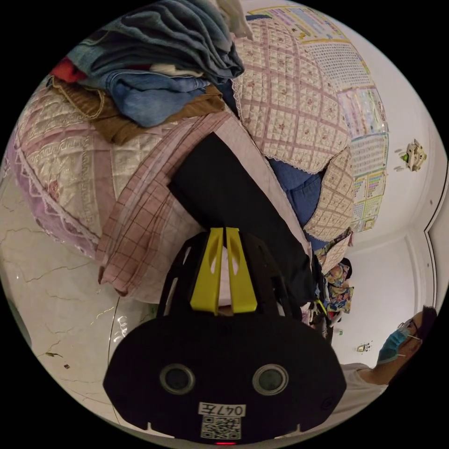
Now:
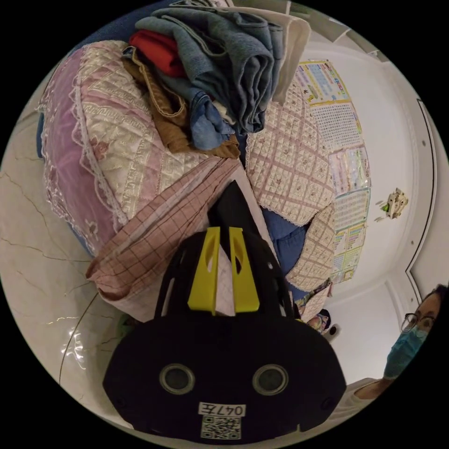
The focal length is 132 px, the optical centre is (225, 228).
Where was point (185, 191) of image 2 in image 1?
[146, 183]
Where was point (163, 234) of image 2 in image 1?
[131, 241]
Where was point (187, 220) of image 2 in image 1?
[154, 215]
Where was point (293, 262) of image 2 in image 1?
[311, 212]
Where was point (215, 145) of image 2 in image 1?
[172, 112]
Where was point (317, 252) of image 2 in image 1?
[335, 201]
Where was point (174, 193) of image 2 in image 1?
[131, 192]
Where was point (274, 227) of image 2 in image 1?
[285, 177]
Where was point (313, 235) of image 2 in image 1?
[329, 183]
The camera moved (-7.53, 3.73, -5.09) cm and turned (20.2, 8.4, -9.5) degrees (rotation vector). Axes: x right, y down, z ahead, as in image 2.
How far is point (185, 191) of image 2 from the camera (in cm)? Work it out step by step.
Same point in image 1: (146, 183)
Lens distortion: too large to triangulate
Depth: about 23.6 cm
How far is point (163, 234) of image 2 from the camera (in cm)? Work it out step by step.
Same point in image 1: (131, 241)
Lens distortion: too large to triangulate
Depth: about 18.4 cm
